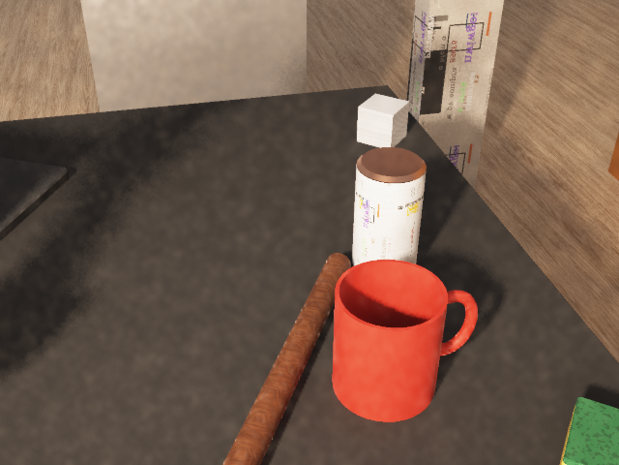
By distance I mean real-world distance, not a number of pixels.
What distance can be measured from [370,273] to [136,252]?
29.0cm

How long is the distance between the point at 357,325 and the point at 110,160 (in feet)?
1.715

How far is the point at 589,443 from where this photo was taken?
1.690ft

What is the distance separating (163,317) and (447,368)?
266mm

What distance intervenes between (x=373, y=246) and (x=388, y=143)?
0.951 feet

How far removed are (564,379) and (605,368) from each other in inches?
1.65

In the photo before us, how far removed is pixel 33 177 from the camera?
873 millimetres

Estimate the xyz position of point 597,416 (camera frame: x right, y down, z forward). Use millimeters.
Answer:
(214, 136, 536)

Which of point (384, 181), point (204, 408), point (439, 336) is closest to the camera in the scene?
point (439, 336)

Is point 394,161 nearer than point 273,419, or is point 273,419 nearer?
point 273,419

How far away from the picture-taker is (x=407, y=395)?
564mm

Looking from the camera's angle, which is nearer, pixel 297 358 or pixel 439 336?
pixel 439 336

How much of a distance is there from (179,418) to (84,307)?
177 millimetres

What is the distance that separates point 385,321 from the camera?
62.8 centimetres

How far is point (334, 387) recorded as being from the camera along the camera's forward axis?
0.604 m

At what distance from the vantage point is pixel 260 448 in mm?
531

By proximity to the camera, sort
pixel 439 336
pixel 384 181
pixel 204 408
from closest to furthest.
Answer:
pixel 439 336
pixel 204 408
pixel 384 181

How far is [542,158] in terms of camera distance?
2.463m

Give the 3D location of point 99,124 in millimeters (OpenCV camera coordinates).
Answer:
(-298, -153, 1021)

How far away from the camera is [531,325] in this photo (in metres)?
0.674

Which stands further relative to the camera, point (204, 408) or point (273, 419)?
point (204, 408)

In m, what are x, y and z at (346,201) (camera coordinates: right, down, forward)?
(0.044, -0.036, 0.852)

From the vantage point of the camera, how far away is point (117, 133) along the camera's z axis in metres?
0.999
